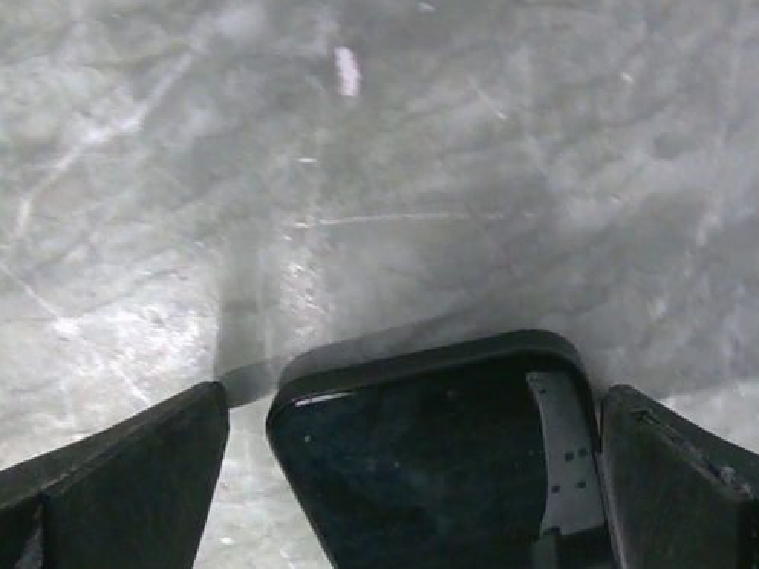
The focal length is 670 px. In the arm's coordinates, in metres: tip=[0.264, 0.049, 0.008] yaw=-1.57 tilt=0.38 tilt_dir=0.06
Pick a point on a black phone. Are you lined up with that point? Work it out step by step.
Black phone: pixel (433, 444)
Spot straight below the gripper: (413, 395)
Gap right in the picture ≈ 0.005 m
Gap up in the picture ≈ -0.008 m
Picture right, in the arm's axes = (cos(yaw), sin(yaw)) = (cos(-1.57), sin(-1.57)) = (0.001, -1.000)
Picture up, in the arm's axes = (-sin(yaw), cos(yaw)) = (1.000, 0.001)
Move = gap right * picture right + gap up * picture up = 0.005 * (0.001, -1.000) + (-0.008) * (1.000, 0.001) = (-0.008, -0.005) m
New position = tip + move = (0.264, 0.049) + (-0.008, -0.005) = (0.256, 0.044) m
Distance to move = sqrt((-0.008)^2 + (-0.005)^2) = 0.009 m
Lined up (within 0.02 m)? 0.009 < 0.02, so yes
